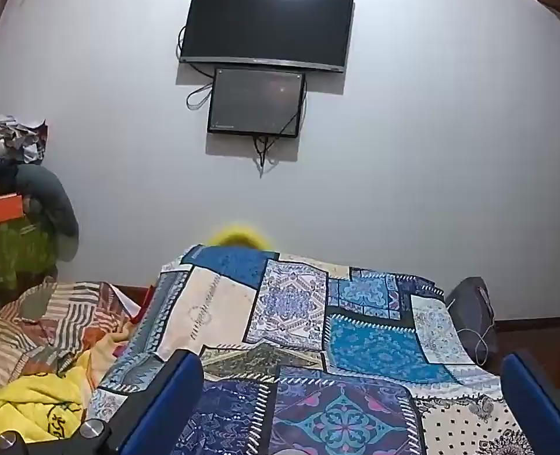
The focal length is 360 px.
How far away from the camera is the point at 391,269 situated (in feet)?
5.630

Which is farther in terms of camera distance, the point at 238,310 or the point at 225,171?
the point at 225,171

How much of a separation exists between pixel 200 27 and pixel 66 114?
2.648 feet

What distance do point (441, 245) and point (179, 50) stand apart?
1.613 meters

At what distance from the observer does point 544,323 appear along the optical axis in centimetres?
179.1

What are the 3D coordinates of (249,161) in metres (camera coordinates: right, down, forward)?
(-0.145, -0.299, 1.611)

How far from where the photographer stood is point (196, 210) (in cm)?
165.9

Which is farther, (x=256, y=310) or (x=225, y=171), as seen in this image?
(x=225, y=171)

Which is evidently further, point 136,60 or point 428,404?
point 136,60

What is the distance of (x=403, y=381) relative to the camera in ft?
1.858

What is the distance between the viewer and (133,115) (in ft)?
5.119

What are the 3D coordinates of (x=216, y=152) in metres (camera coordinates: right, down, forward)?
(-0.297, -0.340, 1.602)

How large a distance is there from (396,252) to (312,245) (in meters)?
0.420

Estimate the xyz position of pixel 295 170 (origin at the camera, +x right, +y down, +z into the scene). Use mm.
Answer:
(67, -258, 1618)

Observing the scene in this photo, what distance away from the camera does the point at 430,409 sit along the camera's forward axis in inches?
16.81

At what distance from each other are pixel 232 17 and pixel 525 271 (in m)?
2.079

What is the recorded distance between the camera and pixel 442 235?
5.506ft

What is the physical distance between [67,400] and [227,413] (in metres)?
0.300

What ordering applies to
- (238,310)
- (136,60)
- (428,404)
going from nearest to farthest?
(428,404) < (238,310) < (136,60)

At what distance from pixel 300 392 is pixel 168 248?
1.364 m

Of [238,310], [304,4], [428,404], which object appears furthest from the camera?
[304,4]

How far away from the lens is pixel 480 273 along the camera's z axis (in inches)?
67.83

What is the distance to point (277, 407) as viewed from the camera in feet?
1.418
